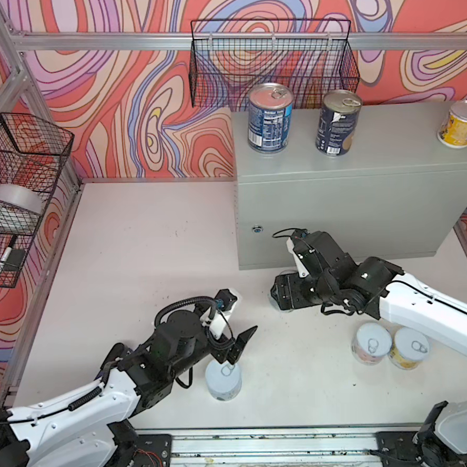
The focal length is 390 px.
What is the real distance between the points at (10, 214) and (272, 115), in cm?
52.9
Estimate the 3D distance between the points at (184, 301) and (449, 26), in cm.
91.3
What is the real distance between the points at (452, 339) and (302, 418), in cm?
42.6
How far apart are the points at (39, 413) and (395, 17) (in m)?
1.047
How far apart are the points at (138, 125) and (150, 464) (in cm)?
84.9
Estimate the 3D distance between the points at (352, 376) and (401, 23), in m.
0.836
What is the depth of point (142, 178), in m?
1.269
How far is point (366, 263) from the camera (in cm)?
59.7
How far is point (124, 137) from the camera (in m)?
1.157
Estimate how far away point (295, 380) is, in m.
0.841
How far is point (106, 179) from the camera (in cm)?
126.6
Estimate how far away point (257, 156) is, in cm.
79.7
